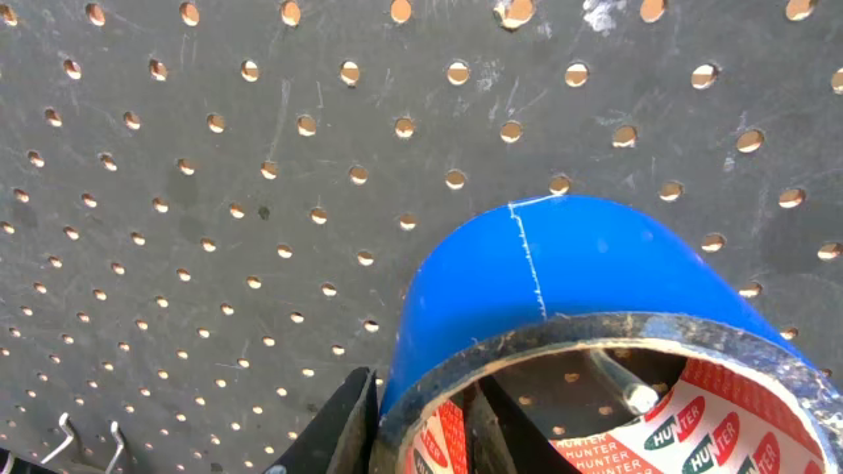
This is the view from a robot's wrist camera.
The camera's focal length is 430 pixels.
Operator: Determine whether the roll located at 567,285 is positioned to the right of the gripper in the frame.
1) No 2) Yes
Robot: 2
